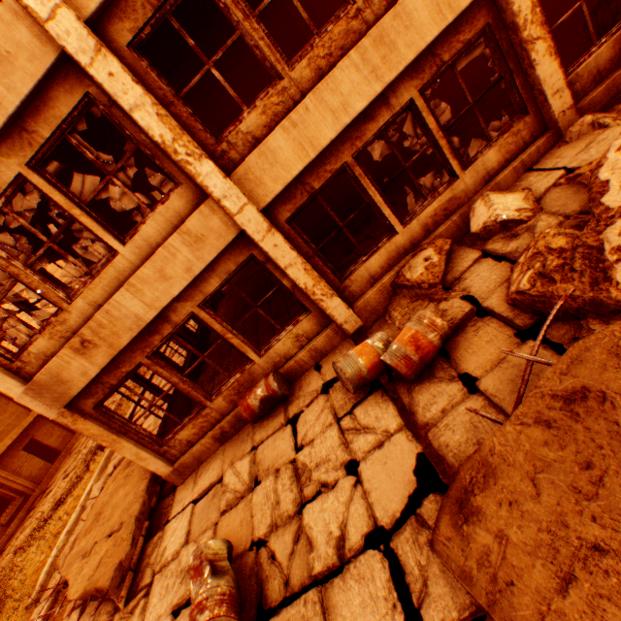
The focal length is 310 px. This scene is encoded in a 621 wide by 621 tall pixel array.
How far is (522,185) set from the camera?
523cm

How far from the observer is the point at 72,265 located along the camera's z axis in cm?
927

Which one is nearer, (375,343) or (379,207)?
(375,343)

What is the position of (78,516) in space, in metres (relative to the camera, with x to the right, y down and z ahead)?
(-7.00, 6.21, 9.35)

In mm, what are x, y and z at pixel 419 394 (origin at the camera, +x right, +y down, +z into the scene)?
(1438, 1106, 4090)

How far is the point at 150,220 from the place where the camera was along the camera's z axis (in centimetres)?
486

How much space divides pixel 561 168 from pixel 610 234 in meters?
2.44

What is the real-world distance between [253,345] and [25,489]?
2165cm

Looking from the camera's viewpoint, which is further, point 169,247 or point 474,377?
point 169,247

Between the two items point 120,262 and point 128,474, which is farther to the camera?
point 128,474

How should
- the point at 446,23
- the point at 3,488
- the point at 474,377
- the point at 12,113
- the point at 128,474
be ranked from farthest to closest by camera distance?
the point at 3,488 → the point at 128,474 → the point at 446,23 → the point at 12,113 → the point at 474,377

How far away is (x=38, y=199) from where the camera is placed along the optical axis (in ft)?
22.5

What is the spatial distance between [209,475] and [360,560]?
388cm

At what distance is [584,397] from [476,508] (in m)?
1.02

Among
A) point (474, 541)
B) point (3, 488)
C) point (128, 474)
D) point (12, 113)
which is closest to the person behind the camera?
point (474, 541)

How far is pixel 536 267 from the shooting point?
349cm

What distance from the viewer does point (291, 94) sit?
457cm

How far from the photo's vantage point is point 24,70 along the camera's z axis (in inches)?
153

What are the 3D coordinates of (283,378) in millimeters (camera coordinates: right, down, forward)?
(-520, 1333, 6051)

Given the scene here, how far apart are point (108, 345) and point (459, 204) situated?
6.69 meters

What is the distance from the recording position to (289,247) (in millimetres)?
5191

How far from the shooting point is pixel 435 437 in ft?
11.9

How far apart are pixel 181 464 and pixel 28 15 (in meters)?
7.38
